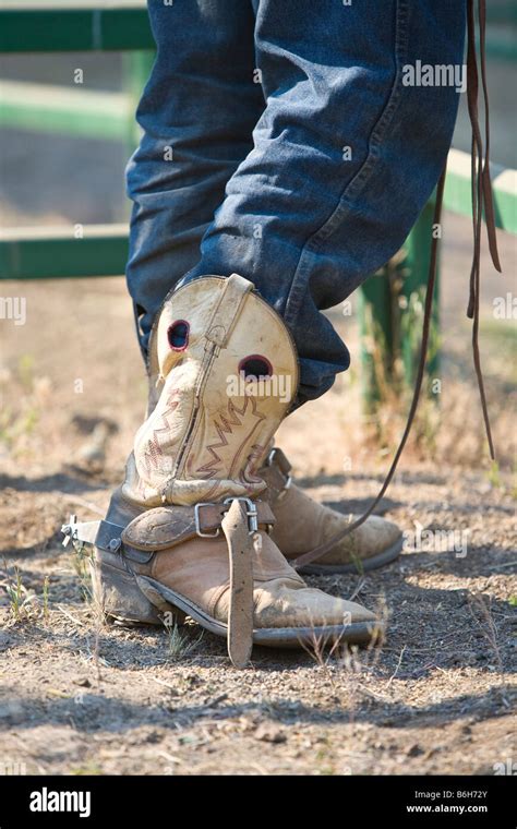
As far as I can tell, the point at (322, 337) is 5.4ft from the camera.
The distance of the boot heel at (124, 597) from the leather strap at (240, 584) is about 0.5ft.
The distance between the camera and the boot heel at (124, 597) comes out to 5.5ft.
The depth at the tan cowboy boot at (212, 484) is 5.4ft.
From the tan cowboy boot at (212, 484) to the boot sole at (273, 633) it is 0.5ft.
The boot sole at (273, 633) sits 5.2ft from the camera.
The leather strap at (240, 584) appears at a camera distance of 5.2ft.
